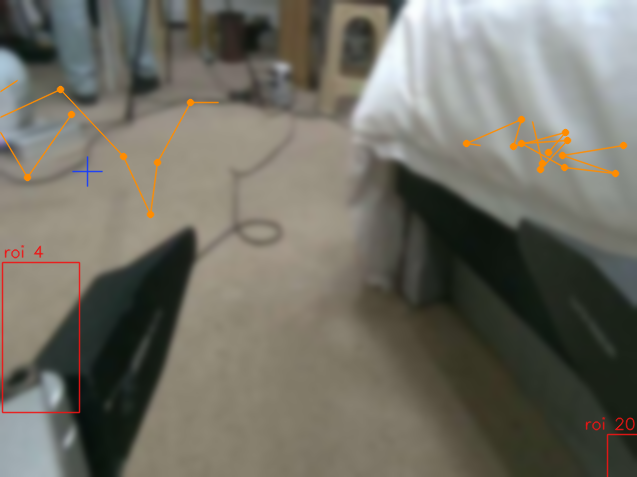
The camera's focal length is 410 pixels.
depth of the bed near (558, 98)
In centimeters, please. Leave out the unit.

43.3

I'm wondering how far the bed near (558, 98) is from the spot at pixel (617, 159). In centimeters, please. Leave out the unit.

8.5

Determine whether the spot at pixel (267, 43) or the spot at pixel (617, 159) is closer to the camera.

spot at pixel (617, 159)

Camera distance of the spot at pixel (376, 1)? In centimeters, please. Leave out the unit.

200.8

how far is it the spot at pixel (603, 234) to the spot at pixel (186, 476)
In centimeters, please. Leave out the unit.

58.7

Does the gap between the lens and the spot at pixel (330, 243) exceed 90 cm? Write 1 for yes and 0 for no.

1

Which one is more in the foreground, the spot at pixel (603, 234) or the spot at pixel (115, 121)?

spot at pixel (603, 234)

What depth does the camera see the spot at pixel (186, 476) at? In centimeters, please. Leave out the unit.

60.2

